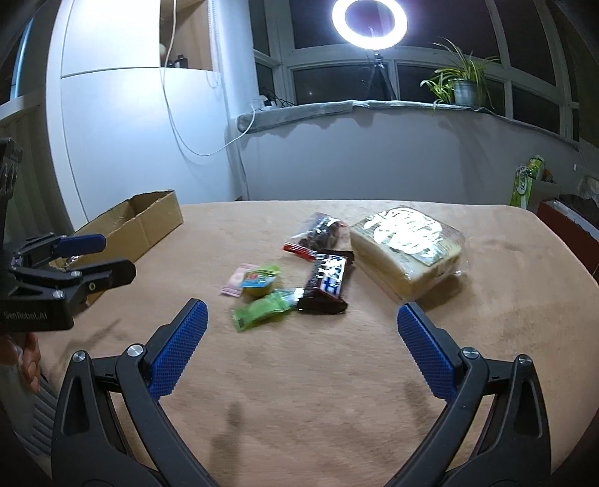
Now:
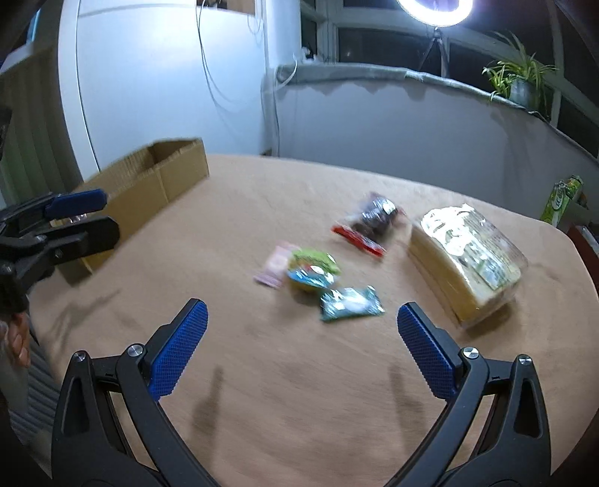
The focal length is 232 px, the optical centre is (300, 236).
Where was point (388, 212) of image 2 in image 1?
[328, 225]
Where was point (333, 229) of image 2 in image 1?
[283, 247]
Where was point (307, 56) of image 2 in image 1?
[265, 103]
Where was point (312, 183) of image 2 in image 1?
[270, 216]
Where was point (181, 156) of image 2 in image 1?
[157, 204]
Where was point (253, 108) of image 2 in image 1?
[220, 159]
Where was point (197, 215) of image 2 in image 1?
[174, 253]
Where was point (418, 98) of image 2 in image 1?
[367, 124]
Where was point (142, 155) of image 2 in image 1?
[124, 208]
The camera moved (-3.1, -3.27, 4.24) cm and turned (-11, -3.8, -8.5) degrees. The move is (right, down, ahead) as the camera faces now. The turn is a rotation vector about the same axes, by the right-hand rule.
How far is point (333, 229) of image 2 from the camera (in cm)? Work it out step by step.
Same point in image 1: (283, 247)
Lens distortion: small
Corrected for the turn = (283, 247) rotated by (11, 3.8, 8.5) degrees = (300, 201)
Parallax in x = 300 − 333 = -33 px
Pixels from centre = 300 − 300 = 0 px
Depth = (focal length × move right − pixels from centre × move ahead) / parallax = (232 × (-3.1) − 0 × 4.24) / (-33) = (-719.2 − 0) / (-33) = -719.2 / (-33) = 21.8 cm
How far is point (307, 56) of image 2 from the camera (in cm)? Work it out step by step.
Same point in image 1: (265, 103)
Lens distortion: too large to triangulate
Depth by eye ≈ 82.8 cm
